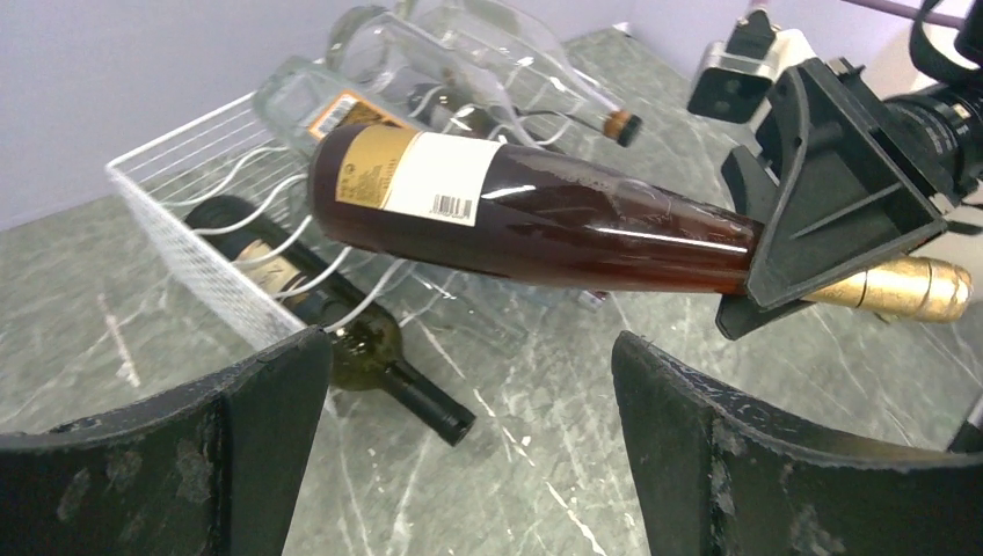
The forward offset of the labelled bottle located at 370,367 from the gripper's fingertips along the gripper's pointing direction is 108 mm.
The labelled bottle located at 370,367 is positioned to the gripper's left.
